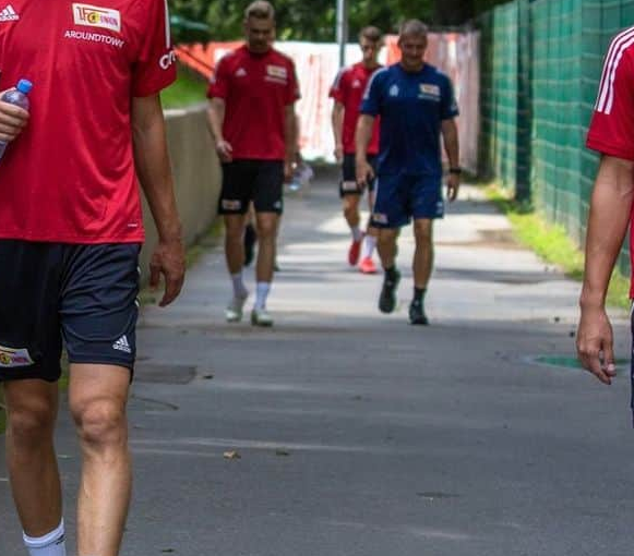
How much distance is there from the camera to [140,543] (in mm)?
7831

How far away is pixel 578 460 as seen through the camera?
9.87 m

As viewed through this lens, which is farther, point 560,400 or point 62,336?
point 560,400

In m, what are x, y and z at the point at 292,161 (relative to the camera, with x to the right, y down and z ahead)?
(-0.16, -0.76, 16.04)

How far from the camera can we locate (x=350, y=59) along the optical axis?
42.7 metres

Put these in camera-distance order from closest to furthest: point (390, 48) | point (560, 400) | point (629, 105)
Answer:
point (629, 105) → point (560, 400) → point (390, 48)

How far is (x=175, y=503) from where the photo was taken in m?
8.63

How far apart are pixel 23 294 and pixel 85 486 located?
51 cm

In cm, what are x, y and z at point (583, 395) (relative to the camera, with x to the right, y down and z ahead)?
(132, 58, 1212)

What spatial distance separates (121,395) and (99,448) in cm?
15

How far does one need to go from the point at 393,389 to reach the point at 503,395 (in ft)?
1.81

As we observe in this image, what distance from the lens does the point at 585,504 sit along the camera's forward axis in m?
8.77

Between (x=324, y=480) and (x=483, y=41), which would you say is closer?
(x=324, y=480)

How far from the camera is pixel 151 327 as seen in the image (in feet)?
49.6

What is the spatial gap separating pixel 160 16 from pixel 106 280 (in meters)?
0.69

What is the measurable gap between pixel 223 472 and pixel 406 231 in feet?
52.7

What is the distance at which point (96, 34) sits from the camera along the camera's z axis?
5.98 metres

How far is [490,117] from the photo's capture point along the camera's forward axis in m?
34.9

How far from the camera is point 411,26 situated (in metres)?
16.0

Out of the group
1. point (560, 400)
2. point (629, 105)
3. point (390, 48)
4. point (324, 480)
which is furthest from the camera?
point (390, 48)

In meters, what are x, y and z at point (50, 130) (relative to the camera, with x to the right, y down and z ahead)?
(-0.65, -0.36, 5.96)

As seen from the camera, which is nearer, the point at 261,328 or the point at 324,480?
the point at 324,480

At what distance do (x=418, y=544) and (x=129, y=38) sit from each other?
252cm
